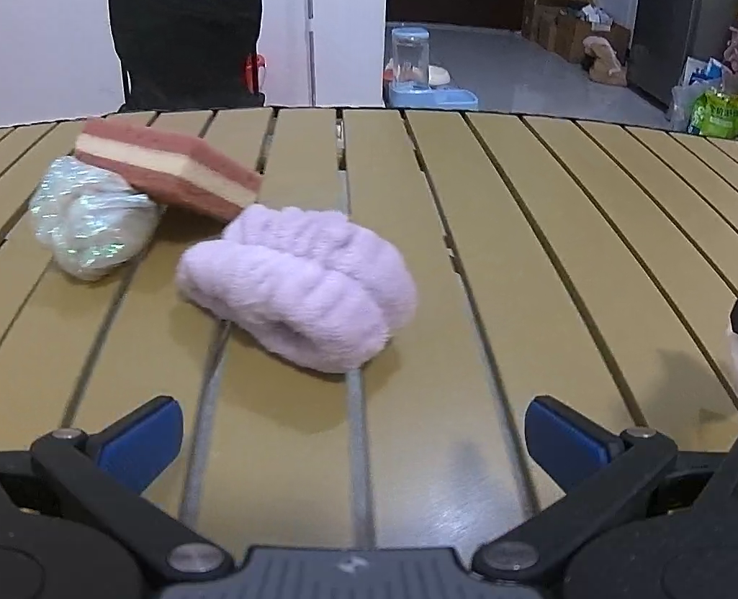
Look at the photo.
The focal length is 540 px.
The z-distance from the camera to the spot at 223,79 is 1.121 meters.
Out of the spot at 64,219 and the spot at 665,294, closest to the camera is the spot at 64,219.
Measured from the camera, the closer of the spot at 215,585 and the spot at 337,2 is the spot at 215,585.
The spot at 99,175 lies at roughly 0.247 meters from the camera.
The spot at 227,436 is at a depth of 0.196 meters.
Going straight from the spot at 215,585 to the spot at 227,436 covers 0.147 meters.
